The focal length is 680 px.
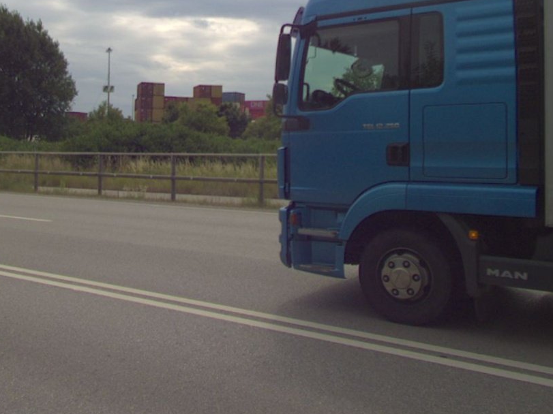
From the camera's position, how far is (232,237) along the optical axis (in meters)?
10.5

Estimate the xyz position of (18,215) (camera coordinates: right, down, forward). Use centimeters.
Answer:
(-522, 20, 1317)

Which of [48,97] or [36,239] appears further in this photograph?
[48,97]

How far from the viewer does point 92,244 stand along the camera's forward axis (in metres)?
9.58

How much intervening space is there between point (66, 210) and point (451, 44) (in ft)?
36.0

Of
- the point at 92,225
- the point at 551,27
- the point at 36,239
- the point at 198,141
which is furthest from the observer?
the point at 198,141

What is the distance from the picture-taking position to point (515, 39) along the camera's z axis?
16.7ft

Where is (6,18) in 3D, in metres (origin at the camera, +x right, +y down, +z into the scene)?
(-22.26, -15.10, 52.29)

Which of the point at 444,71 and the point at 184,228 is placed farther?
the point at 184,228

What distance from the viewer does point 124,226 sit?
11.8 meters

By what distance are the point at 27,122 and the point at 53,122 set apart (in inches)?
96.9

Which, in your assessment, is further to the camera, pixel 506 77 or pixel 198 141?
pixel 198 141

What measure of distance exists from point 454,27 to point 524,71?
1.84 feet

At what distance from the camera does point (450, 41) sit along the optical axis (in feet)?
16.8

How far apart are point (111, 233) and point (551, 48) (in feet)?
24.2

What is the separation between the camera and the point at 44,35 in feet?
175

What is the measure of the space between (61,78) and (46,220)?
43.2 m

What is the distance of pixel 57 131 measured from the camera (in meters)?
54.0

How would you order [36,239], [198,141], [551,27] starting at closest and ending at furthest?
1. [551,27]
2. [36,239]
3. [198,141]

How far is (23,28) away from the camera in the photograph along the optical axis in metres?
51.4

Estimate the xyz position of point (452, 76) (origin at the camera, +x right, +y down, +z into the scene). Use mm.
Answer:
(1251, -940, 5197)

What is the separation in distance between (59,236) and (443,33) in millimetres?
7089

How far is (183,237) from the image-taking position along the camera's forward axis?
10.4 meters
